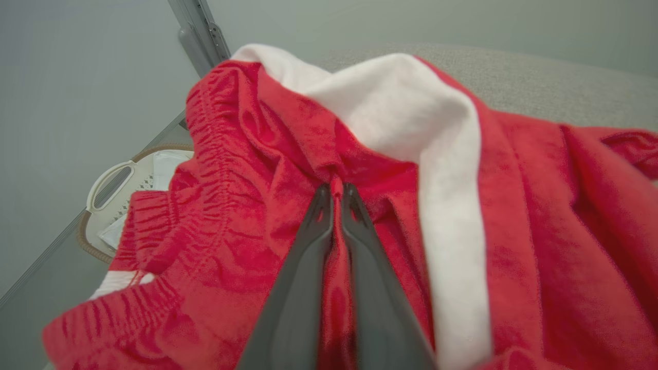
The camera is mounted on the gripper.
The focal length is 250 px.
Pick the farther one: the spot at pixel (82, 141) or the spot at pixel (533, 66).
The spot at pixel (82, 141) is further.
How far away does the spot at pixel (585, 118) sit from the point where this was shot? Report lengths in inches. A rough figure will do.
The spot at pixel (585, 118) sits about 6 in away.
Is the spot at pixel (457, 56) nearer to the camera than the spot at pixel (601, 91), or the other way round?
The spot at pixel (601, 91).
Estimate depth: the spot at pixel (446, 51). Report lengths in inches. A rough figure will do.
10 in or so.
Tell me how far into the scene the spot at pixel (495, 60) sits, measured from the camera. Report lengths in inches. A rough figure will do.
Maybe 9 in.
